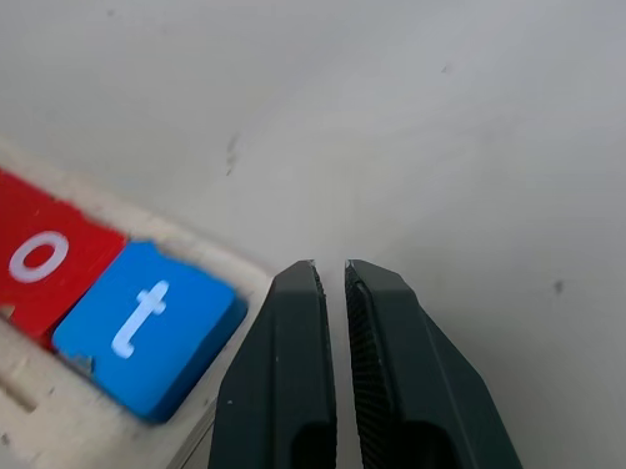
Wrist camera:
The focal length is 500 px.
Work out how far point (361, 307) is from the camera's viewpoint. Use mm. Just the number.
81

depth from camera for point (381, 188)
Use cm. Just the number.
13

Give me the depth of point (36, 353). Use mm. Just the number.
106

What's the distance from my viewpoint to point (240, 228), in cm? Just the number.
13

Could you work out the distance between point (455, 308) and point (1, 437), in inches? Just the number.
4

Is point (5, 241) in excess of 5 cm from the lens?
Yes

